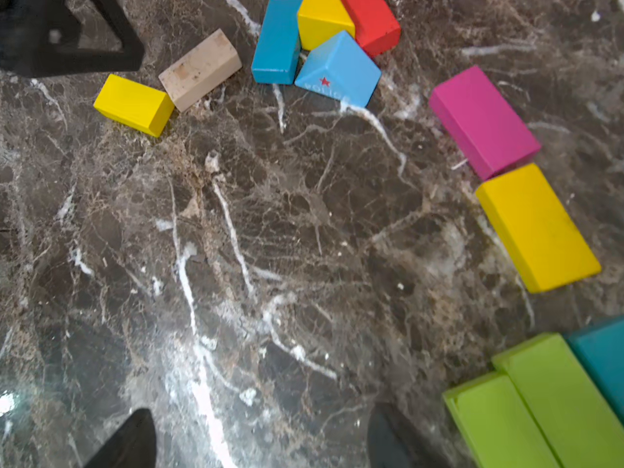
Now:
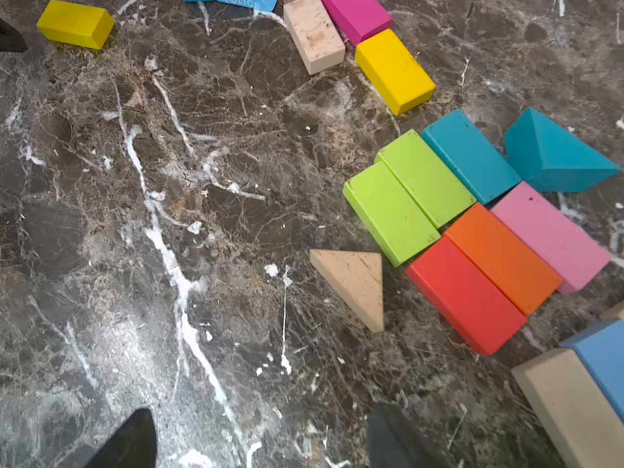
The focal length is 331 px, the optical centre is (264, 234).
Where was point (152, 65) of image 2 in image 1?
[214, 165]
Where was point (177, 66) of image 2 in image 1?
[242, 170]
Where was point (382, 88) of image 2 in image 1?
[514, 253]
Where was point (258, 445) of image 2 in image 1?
out of view
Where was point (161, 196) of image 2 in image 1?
[212, 344]
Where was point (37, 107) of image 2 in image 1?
[90, 201]
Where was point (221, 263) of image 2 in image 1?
[275, 454]
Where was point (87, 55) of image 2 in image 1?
[144, 142]
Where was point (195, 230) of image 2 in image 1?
[248, 400]
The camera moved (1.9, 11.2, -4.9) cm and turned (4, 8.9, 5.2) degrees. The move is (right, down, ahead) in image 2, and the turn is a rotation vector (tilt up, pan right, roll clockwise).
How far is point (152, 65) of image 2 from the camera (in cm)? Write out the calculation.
In image 1: (214, 165)
Lens distortion: small, but non-square pixels can throw off triangulation
Depth ~ 28.7 cm
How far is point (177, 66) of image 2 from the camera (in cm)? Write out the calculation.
In image 1: (242, 170)
Lens distortion: small, but non-square pixels can throw off triangulation
Depth ~ 28.3 cm
